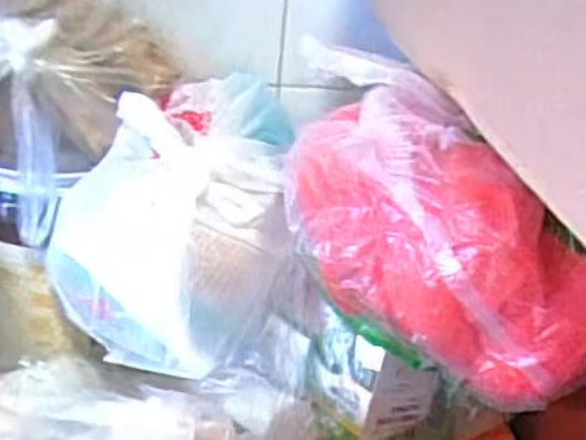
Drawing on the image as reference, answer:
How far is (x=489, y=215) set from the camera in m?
0.30

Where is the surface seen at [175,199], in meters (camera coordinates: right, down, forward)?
(-0.060, -0.010, 0.387)

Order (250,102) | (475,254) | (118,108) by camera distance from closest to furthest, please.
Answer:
(475,254) → (118,108) → (250,102)

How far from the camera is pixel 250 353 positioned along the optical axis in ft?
1.26

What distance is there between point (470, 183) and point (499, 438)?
18.5 cm

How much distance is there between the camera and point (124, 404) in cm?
31.1

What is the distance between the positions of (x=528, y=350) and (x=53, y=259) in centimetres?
22.5

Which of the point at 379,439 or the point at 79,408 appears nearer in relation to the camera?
the point at 79,408

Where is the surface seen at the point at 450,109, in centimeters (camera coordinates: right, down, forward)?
(7.1, -5.0, 34.4)

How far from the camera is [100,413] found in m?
0.31

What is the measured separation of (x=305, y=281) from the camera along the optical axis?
389mm

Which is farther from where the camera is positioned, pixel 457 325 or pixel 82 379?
pixel 82 379

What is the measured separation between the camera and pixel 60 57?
0.37 m

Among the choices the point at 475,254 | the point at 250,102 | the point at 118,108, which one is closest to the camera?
the point at 475,254

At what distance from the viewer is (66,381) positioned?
15.65 inches

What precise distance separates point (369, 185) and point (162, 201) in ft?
0.38

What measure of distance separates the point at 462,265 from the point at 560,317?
46 millimetres

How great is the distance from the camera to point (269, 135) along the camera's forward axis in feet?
1.45

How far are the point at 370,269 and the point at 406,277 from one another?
0.054ft

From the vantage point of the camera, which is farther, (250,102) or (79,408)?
(250,102)

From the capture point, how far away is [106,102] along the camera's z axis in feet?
1.24

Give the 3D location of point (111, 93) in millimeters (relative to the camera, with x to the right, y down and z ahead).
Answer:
(-90, -63, 378)

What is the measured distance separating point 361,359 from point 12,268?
0.645 feet
